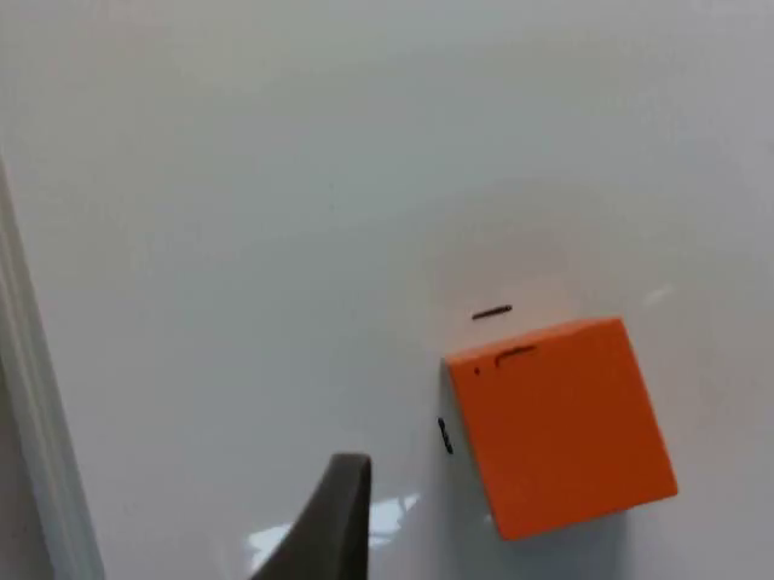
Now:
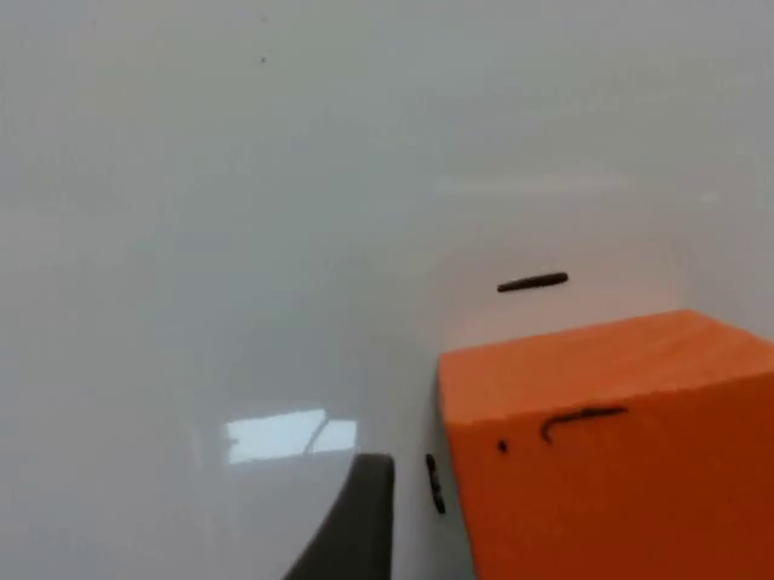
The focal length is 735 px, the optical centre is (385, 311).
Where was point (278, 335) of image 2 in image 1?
[345, 353]
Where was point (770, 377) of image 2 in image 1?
[599, 328]
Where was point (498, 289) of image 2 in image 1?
[472, 317]
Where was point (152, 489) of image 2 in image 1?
[273, 455]
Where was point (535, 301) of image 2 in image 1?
[493, 322]
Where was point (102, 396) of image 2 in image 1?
[241, 399]
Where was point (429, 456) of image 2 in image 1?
[440, 418]
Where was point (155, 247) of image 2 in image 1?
[271, 307]
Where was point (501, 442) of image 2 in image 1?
[476, 369]
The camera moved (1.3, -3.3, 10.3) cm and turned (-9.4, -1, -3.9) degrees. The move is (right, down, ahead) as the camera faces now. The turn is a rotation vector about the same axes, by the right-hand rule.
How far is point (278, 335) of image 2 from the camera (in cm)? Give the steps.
Same point in image 1: (345, 353)
Lens distortion: small
Without the rotation = (345, 353) rotated by (9.4, 1, 3.9) degrees = (359, 230)
Shift in y = 230 - 335 = -105 px
Pixels from centre = 230 - 311 = -81 px
Depth = (focal length * move down - pixels from centre * move ahead) / shift = (735 * (-3.3) - (-81) * 10.3) / (-105) = (-2425.5 - (-834.3)) / (-105) = -1591.2 / (-105) = 15.2 cm
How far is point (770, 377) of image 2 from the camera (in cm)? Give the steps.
Same point in image 1: (599, 328)
Lens distortion: small
Without the rotation = (599, 328) rotated by (9.4, 1, 3.9) degrees = (617, 222)
Shift in y = 222 - 377 = -155 px
Pixels from centre = 222 - 311 = -89 px
Depth = (focal length * move down - pixels from centre * move ahead) / shift = (735 * (-3.3) - (-89) * 10.3) / (-155) = (-2425.5 - (-916.7)) / (-155) = -1508.8 / (-155) = 9.7 cm
